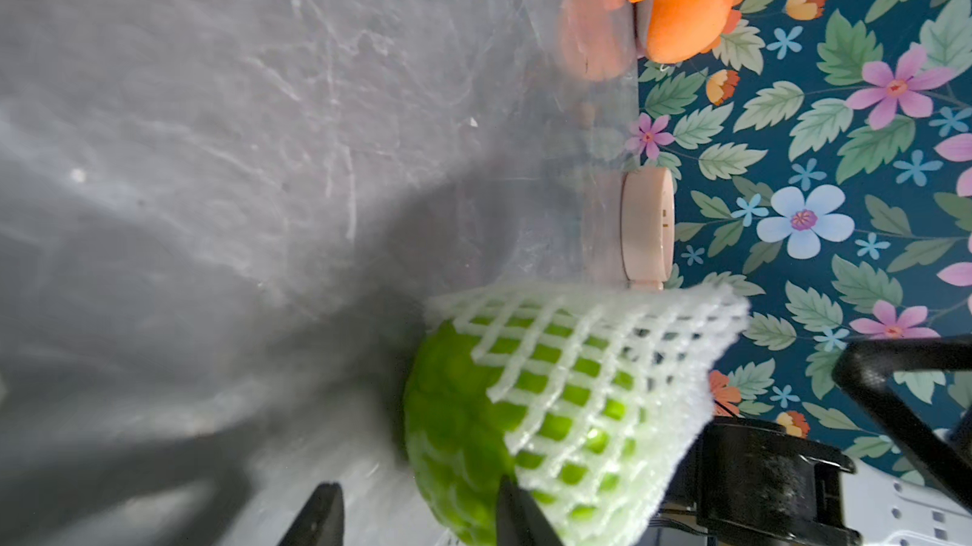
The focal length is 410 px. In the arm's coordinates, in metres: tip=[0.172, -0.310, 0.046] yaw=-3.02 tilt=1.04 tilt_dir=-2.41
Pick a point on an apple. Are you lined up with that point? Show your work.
Apple: at (450, 411)
Spot straight below the gripper: (322, 465)
Gap right in the picture: about 0.016 m
Gap up in the picture: about 0.016 m
Picture right, in the arm's axes = (cos(yaw), sin(yaw)) = (cos(-3.02), sin(-3.02)) = (-0.993, -0.121)
Picture up, in the arm's axes = (-sin(yaw), cos(yaw)) = (0.121, -0.993)
Move = gap right * picture right + gap up * picture up = 0.016 * (-0.993, -0.121) + 0.016 * (0.121, -0.993) = (-0.014, -0.018) m
Target = tip + move = (0.172, -0.310) + (-0.014, -0.018) = (0.158, -0.328) m
Distance to move = sqrt((-0.014)^2 + (-0.018)^2) = 0.023 m
Lined up (within 0.02 m)? 0.023 >= 0.02, so no
